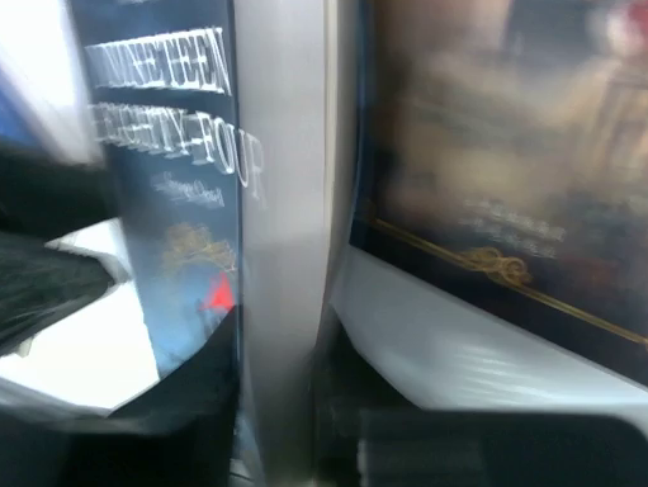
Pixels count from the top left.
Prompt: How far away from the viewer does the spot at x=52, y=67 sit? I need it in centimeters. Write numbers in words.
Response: Twenty-two centimetres.

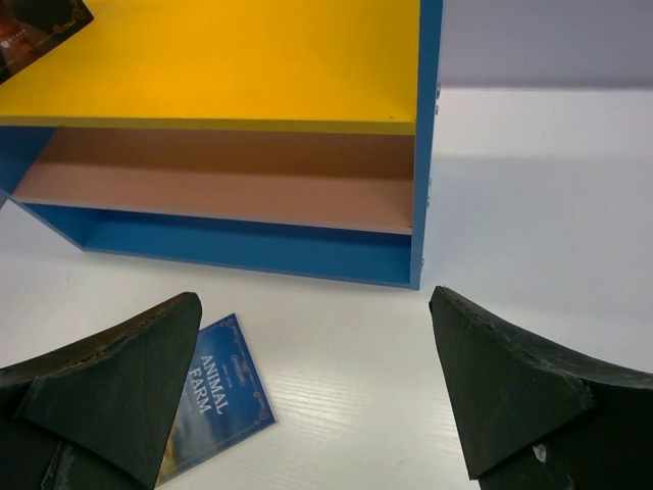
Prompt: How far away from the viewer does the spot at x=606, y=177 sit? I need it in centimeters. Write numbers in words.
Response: Fifty-three centimetres.

